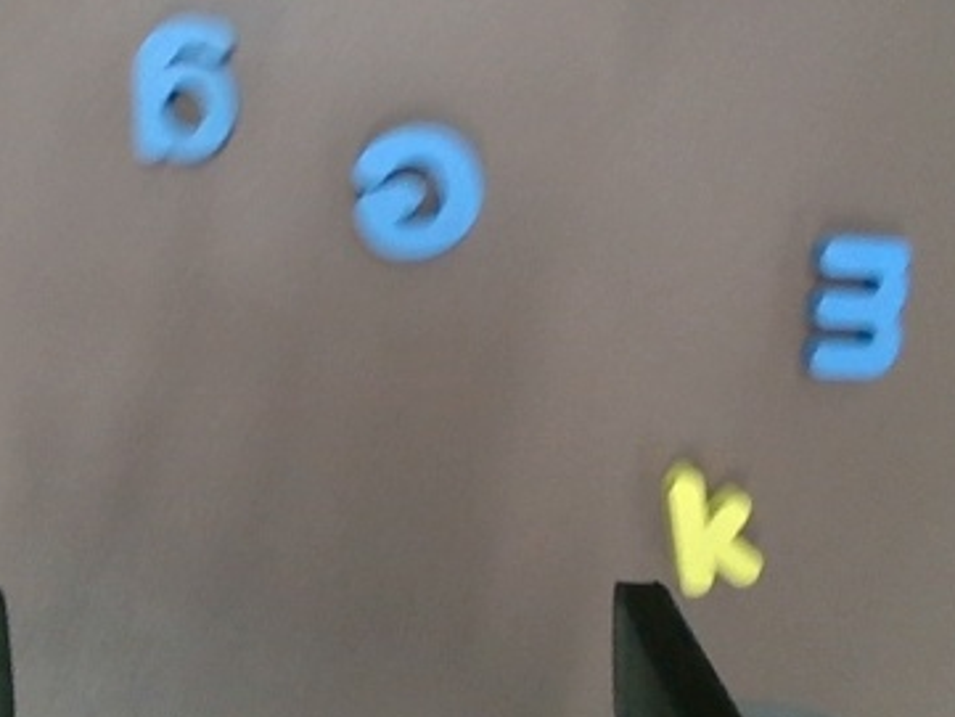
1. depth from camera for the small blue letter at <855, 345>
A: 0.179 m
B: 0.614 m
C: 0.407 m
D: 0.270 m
D
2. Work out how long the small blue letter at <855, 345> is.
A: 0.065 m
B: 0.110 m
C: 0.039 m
C
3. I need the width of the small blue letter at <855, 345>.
0.024 m
